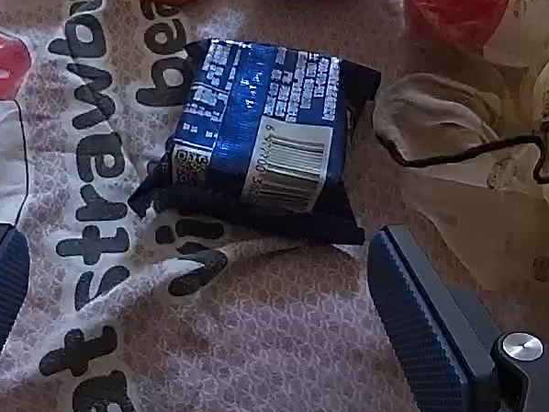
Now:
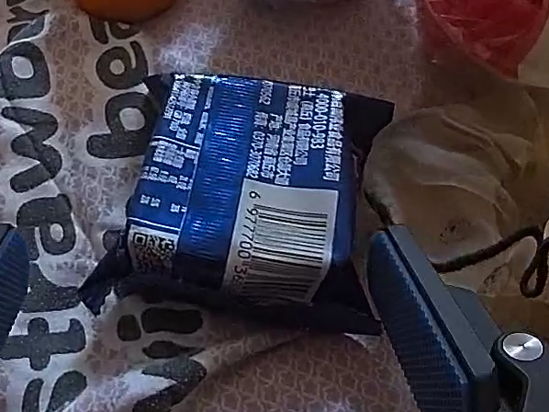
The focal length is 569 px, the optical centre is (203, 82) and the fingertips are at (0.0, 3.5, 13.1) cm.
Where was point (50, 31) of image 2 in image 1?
[107, 7]
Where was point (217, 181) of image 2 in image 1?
[241, 117]
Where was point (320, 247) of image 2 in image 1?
[318, 167]
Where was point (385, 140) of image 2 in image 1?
[389, 95]
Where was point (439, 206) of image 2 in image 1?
[437, 141]
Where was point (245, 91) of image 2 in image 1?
[265, 54]
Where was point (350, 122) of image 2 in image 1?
[344, 81]
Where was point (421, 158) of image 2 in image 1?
[422, 104]
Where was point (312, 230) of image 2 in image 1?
[312, 155]
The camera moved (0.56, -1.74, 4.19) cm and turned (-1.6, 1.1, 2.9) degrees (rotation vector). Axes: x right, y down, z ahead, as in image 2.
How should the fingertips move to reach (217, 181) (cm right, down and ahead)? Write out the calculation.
In image 1: (241, 117)
Lens distortion: small
Without the rotation = (241, 117) rotated by (1.6, -1.1, -2.9) degrees = (231, 99)
Parallax in y = 99 - 181 = -82 px
Pixels from centre = 99 - 82 = 17 px
Depth = (focal length * move down - pixels from centre * move ahead) / parallax = (569 * (-1.74) - 17 * 4.19) / (-82) = (-990.06 - 71.23) / (-82) = -1061.29 / (-82) = 12.9 cm
Right of the camera = (x - centre x) * depth / focal length = (217 - 203) * 12.9 / 569 = 0.3 cm
Down from the camera = (y - centre y) * depth / focal length = (181 - 82) * 12.9 / 569 = 2.2 cm
Offset = (right, down, depth) - fingertips = (0.3, 2.2, 12.9) - (0.0, 3.5, 13.1) = (0.3, -1.3, -0.2) cm
Between the fingers? maybe
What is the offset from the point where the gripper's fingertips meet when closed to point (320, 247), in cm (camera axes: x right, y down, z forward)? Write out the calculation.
In image 1: (318, 167)
Lens distortion: small
Without the rotation = (318, 167) rotated by (1.6, -1.1, -2.9) degrees = (310, 145)
Parallax in y = 145 - 247 = -102 px
Pixels from centre = 145 - 82 = 63 px
Depth = (focal length * move down - pixels from centre * move ahead) / parallax = (569 * (-1.74) - 63 * 4.19) / (-102) = (-990.06 - 263.97) / (-102) = -1254.03 / (-102) = 12.3 cm
Right of the camera ~ 2.7 cm
Down from the camera ~ 3.7 cm
Offset = (right, down, depth) - fingertips = (2.7, 3.7, 12.3) - (0.0, 3.5, 13.1) = (2.7, 0.2, -0.8) cm
Between the fingers? maybe
